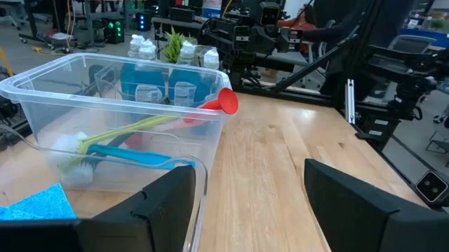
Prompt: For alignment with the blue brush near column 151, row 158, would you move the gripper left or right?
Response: Left, as far as I can tell.

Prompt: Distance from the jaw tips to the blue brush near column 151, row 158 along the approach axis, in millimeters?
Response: 166 mm more.

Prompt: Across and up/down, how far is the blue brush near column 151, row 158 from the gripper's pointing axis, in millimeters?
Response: Shift 107 mm to the left and 82 mm down.

